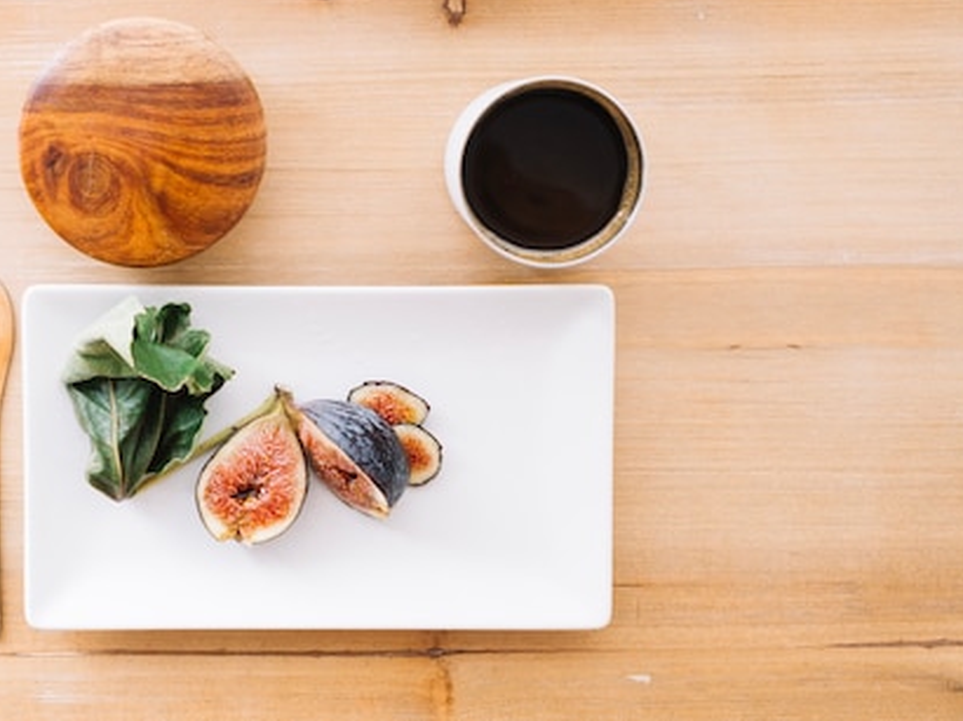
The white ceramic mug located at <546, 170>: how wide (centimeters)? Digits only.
7.8
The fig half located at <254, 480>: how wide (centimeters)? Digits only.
4.1
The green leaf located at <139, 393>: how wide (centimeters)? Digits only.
5.6
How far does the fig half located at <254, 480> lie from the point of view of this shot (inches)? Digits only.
25.2
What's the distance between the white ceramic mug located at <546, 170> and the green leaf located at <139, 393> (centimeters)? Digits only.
18.1
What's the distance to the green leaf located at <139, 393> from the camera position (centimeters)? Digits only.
62.3
